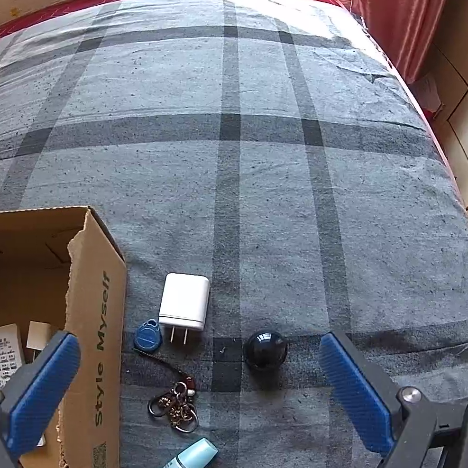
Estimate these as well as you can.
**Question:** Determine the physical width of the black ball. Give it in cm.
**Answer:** Close to 3.7 cm.

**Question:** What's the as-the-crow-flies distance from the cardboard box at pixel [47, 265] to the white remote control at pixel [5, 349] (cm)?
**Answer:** The distance is about 10.7 cm.

